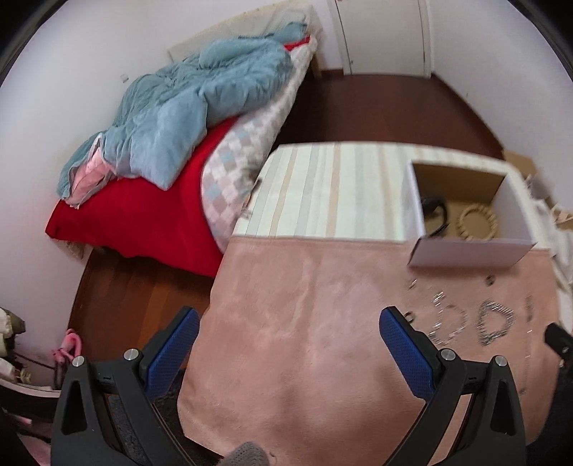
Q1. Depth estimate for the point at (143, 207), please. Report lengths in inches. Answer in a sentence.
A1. Seen from the camera, the point at (143, 207) lies at a depth of 18.1 inches.

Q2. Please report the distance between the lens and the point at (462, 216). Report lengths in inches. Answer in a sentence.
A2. In camera coordinates, the point at (462, 216) has a depth of 9.7 inches.

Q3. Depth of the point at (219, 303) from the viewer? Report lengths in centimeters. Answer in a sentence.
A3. The point at (219, 303) appears at a camera distance of 28.8 centimeters.

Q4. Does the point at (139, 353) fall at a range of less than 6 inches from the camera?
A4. Yes.

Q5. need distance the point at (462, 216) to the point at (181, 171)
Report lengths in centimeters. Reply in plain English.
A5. Straight-line distance, the point at (462, 216) to the point at (181, 171): 50.6 centimeters.

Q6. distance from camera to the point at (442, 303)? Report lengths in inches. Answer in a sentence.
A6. The estimated depth of the point at (442, 303) from the camera is 8.3 inches.

